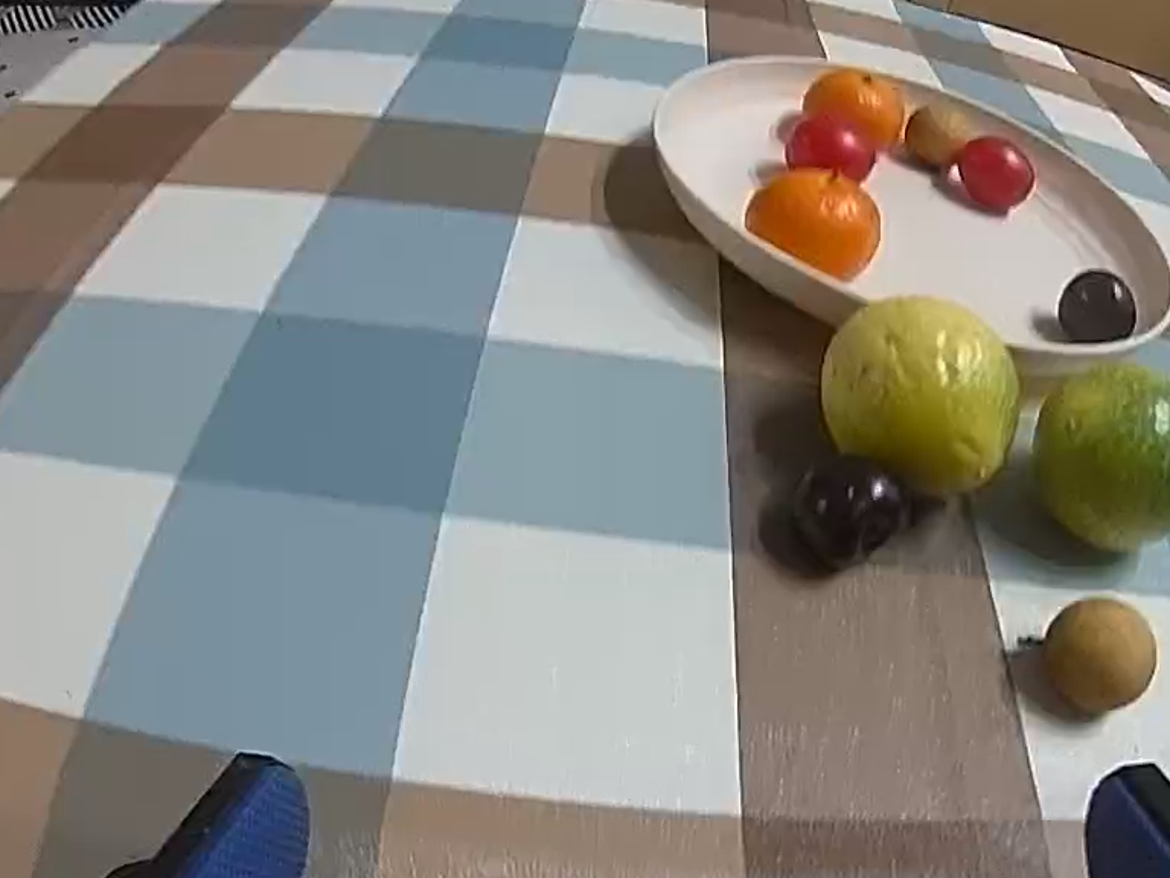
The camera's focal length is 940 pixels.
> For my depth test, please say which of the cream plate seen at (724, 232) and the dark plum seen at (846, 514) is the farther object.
The cream plate sits farther back.
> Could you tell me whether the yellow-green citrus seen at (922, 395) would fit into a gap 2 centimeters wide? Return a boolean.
False
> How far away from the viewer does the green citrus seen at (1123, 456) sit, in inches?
Around 8 inches.
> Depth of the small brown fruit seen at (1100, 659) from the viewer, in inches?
Around 7 inches.
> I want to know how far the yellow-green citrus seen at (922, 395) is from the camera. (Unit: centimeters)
That's 21 centimeters.
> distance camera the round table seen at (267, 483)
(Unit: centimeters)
Around 20 centimeters.
